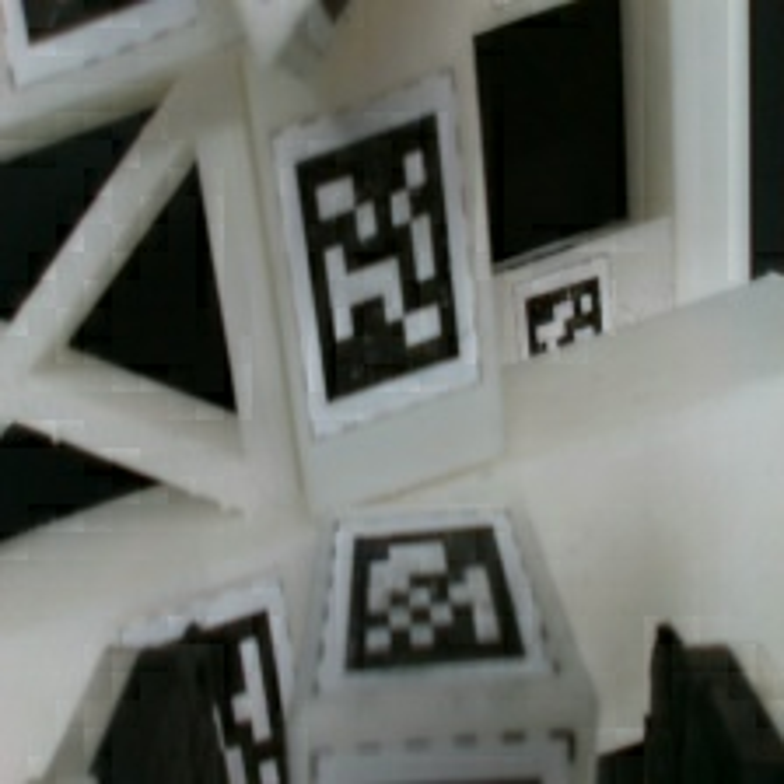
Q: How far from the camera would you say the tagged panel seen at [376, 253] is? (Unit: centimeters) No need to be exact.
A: Somewhere near 8cm.
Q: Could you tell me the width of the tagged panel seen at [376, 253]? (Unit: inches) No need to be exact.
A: 1in
